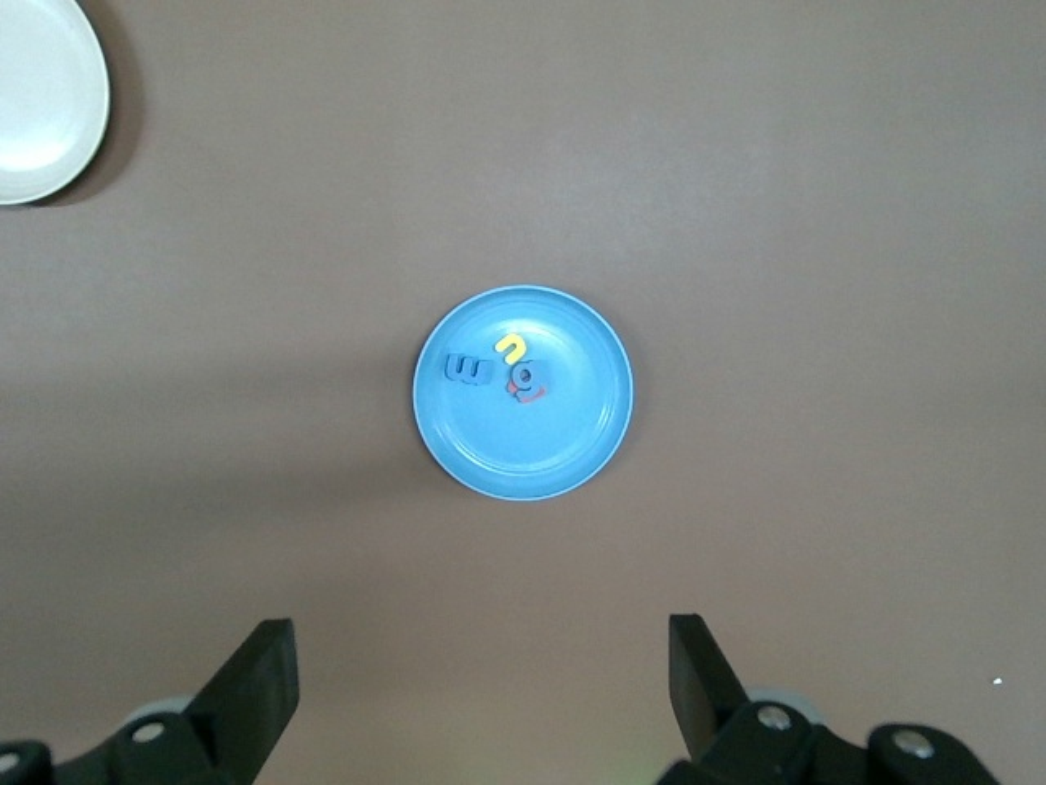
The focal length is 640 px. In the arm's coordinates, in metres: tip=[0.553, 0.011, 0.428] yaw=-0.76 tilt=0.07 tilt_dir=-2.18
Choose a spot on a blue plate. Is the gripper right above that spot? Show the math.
Blue plate: pixel (525, 375)
Spot straight below the gripper: (505, 376)
Offset right in the picture ~ 0.018 m
Offset up in the picture ~ 0.001 m
Picture right, in the arm's axes = (cos(yaw), sin(yaw)) = (cos(-0.76), sin(-0.76)) = (0.725, -0.689)
Picture up, in the arm's axes = (-sin(yaw), cos(yaw)) = (0.689, 0.725)
Move = offset right * picture right + offset up * picture up = 0.018 * (0.725, -0.689) + 0.001 * (0.689, 0.725) = (0.014, -0.012) m
New position = tip + move = (0.553, 0.011) + (0.014, -0.012) = (0.567, -0.001) m
Distance to move = sqrt(0.014**2 + (-0.012)**2) = 0.018 m
Lined up (within 0.02 m)? 0.018 < 0.02, so yes
